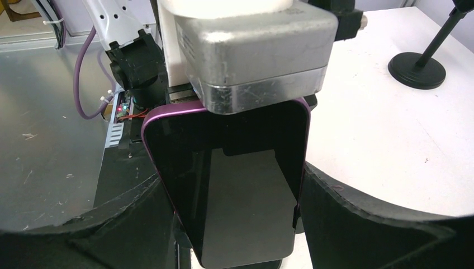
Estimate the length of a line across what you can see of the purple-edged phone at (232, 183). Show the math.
Actual span ≈ 6.8 cm
Edge pixels: (164, 185), (300, 183)
Apparent span = sqrt((300 - 164)^2 + (185 - 183)^2) = 136 px
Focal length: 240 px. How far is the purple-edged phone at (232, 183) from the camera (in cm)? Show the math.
Distance = focal length * actual span / apparent span = 240 * 6.8 / 136 = 12.0 cm
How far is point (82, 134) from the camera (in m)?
0.46
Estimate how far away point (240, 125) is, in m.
0.10
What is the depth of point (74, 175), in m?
0.41
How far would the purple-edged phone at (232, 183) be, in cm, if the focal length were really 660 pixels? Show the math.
Distance = focal length * actual span / apparent span = 660 * 6.8 / 136 = 33.0 cm
